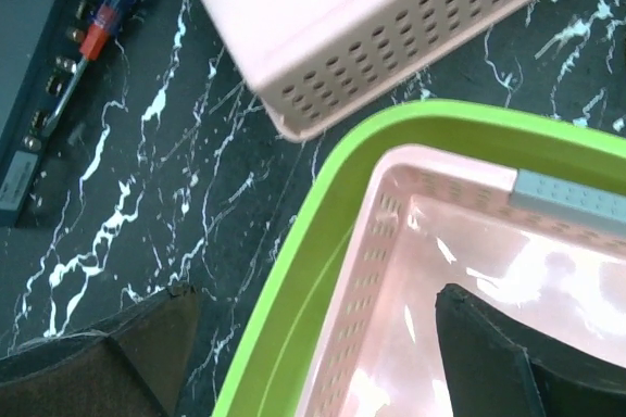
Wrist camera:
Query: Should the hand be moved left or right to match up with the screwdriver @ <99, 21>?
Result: Left
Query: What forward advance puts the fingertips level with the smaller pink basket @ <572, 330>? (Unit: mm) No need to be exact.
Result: Roughly 53mm
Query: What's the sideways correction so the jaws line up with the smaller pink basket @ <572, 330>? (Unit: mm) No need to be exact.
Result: Right 149mm
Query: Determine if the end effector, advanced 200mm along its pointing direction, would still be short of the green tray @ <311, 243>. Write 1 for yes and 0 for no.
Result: 0
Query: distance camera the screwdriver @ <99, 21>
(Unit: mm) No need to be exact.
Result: Roughly 357mm
